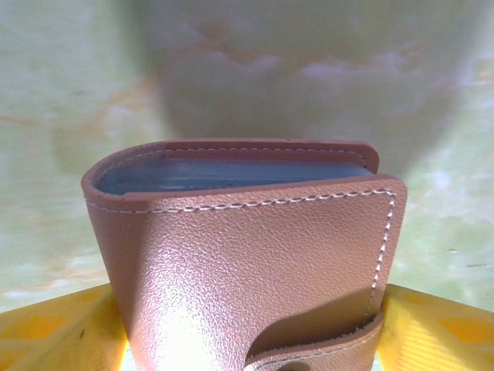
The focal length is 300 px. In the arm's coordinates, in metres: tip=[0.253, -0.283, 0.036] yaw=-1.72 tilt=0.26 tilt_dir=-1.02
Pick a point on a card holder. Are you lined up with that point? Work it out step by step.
Card holder: at (247, 255)
Where the gripper would land: (250, 280)
Offset right in the picture ≈ -0.006 m
Offset up in the picture ≈ 0.024 m
Picture right, in the arm's axes = (cos(yaw), sin(yaw)) = (cos(-1.72), sin(-1.72)) = (-0.149, -0.989)
Picture up, in the arm's axes = (-sin(yaw), cos(yaw)) = (0.989, -0.149)
Move = offset right × picture right + offset up × picture up = -0.006 × (-0.149, -0.989) + 0.024 × (0.989, -0.149) = (0.025, 0.002) m
Goal = tip + move = (0.253, -0.283) + (0.025, 0.002) = (0.278, -0.281) m
Length of the move = √(0.025² + 0.002²) = 0.025 m
Lined up (within 0.02 m)? 0.025 ≥ 0.02, so no
